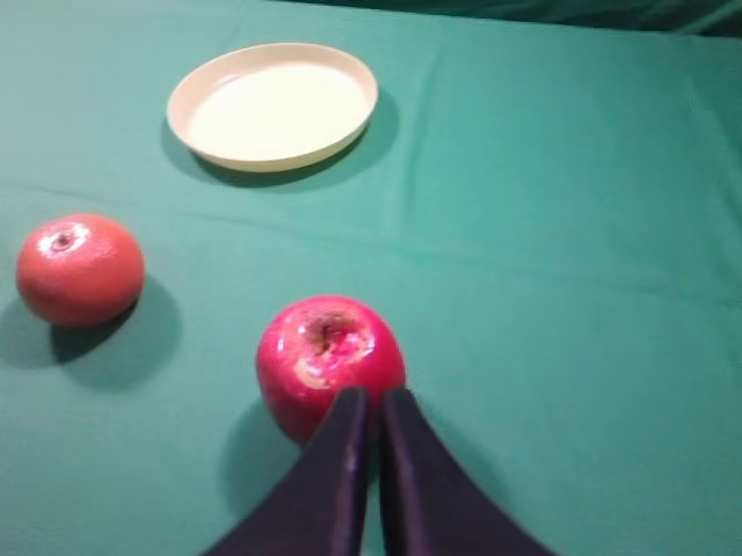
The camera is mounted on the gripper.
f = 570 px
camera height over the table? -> The camera is at 12.1 in.
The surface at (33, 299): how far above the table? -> It's 1.6 in up.
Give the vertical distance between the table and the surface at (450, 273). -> It's 0.0 in up.
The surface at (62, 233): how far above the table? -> It's 2.4 in up.
